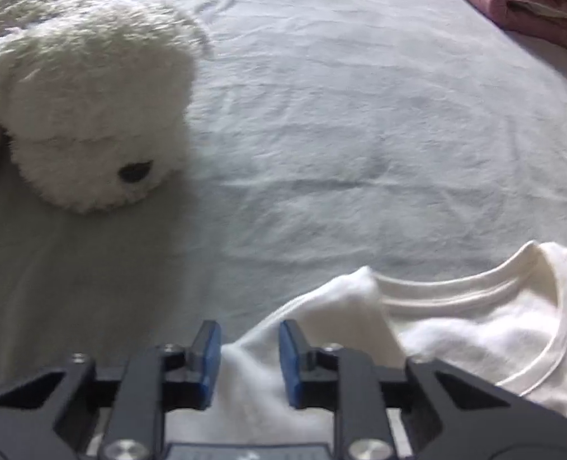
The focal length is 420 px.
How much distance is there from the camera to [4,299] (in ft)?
0.615

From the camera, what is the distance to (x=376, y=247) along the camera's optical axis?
0.247 m

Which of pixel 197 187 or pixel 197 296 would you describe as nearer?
pixel 197 296

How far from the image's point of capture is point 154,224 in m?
0.237

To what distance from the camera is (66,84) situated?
18.3cm

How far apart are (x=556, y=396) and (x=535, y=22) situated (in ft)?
2.327

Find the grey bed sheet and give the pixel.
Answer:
(365, 118)

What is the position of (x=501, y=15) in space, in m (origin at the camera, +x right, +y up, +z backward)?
(0.391, 0.373, -0.590)

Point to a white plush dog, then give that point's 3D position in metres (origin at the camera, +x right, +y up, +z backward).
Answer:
(57, 105), at (-0.117, 0.066, -0.188)

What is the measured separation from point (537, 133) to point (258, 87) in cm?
29.3

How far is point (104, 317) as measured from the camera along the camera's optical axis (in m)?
0.193

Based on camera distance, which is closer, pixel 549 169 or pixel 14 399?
pixel 14 399

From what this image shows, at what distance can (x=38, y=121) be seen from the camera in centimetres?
19.3

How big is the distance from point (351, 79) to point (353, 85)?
11mm

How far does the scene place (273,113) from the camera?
0.325m

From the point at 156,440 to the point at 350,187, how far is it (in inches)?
9.32

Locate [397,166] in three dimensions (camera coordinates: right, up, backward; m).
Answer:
(0.085, 0.047, -0.301)

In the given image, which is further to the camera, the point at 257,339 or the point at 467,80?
the point at 467,80

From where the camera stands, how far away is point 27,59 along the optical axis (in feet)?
0.578
